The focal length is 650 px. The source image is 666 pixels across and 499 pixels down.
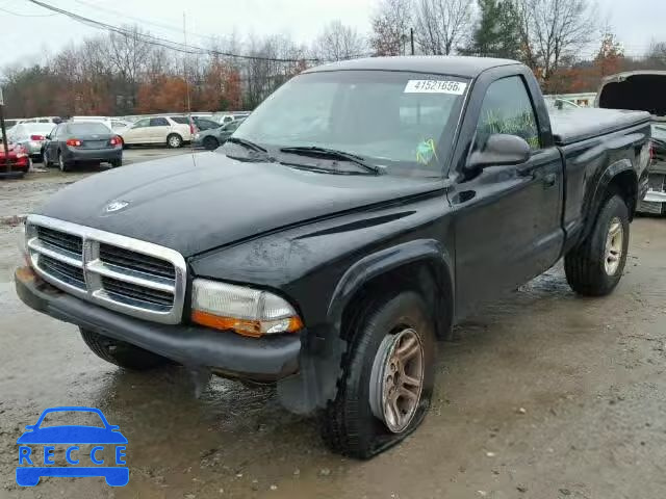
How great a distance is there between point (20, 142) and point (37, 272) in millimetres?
22571

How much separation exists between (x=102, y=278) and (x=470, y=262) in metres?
1.92

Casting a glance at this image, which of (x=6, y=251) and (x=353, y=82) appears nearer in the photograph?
(x=353, y=82)

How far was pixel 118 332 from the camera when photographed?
2758mm

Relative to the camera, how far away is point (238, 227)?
105 inches

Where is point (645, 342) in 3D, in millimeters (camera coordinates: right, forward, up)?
(2241, 4660, -667)

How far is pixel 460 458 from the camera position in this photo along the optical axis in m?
3.15

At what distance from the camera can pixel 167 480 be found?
2.99 m

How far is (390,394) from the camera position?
316 centimetres

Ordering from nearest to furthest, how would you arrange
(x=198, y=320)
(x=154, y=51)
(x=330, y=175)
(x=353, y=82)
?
(x=198, y=320), (x=330, y=175), (x=353, y=82), (x=154, y=51)

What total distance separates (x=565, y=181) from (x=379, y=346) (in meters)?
2.33

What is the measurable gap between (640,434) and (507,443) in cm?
72

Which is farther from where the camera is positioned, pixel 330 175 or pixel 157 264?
pixel 330 175

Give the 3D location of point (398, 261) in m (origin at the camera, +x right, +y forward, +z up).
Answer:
(0.30, 2.97, -0.05)

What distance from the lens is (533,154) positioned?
424 centimetres

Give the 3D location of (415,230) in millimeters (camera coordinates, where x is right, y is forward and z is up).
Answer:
(399, 3139, 93)

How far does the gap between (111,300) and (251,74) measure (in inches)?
2327

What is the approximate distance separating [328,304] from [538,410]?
1692mm

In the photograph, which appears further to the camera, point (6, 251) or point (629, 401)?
point (6, 251)

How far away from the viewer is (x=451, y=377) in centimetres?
411

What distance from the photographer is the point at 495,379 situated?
407cm

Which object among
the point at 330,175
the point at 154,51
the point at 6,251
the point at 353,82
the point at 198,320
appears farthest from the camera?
the point at 154,51

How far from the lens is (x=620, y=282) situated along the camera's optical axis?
20.3 feet
